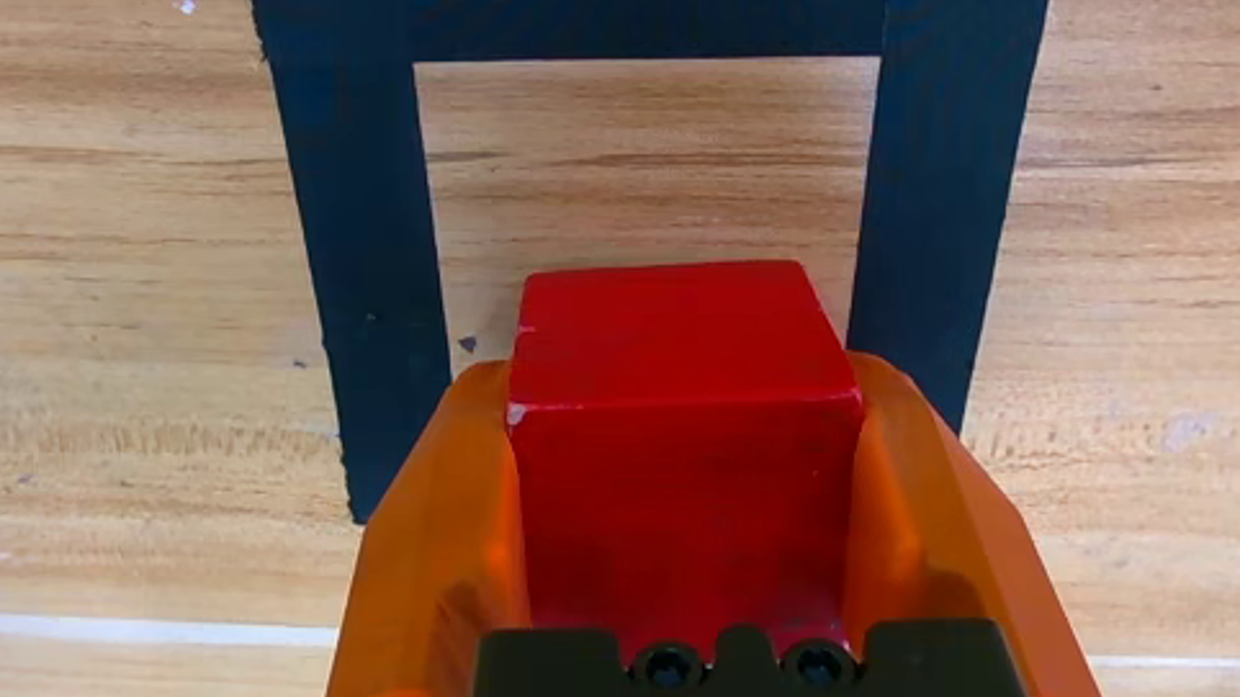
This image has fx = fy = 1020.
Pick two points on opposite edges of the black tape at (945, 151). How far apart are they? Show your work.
True span: about 2.0 cm
Opposite edges: (872, 139), (1011, 163)
Span in the image = sqrt((1011 - 872)^2 + (163 - 139)^2) = 141 px
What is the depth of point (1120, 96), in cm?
13.3
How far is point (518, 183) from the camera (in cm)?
14.5
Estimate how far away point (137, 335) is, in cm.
16.3
